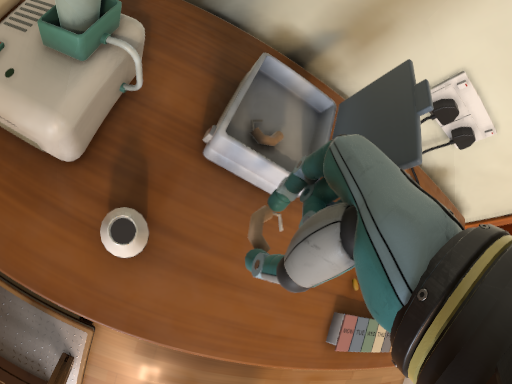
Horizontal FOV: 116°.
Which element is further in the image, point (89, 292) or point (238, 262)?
point (238, 262)

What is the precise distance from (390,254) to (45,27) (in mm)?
259

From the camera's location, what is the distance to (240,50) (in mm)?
342

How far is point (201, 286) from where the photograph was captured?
0.248m

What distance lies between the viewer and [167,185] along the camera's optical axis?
0.838 feet

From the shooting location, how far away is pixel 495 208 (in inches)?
21.58

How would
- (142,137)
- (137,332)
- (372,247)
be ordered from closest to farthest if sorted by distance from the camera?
1. (372,247)
2. (137,332)
3. (142,137)

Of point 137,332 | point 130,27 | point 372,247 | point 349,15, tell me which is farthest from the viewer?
point 349,15

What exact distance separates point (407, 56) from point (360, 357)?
48.8 cm

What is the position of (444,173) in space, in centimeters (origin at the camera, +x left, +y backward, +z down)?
(-48.5, -52.7, -4.8)

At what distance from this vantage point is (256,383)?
1041 millimetres

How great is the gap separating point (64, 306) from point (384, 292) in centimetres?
26.5

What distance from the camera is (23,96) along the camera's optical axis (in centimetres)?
12.9

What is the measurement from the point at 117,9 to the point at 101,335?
3.696 ft

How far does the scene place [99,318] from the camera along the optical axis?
0.193 metres

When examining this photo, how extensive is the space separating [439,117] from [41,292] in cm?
61.2

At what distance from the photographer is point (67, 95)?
0.148 metres

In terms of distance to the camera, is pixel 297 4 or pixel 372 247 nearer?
pixel 372 247

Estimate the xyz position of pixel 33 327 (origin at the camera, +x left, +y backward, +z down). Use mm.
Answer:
(792, -560, 482)

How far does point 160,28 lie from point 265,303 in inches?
15.32

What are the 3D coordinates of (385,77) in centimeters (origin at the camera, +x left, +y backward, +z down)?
(-14.5, -23.8, -12.8)

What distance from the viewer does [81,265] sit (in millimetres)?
198

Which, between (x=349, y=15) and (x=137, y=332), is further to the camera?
(x=349, y=15)
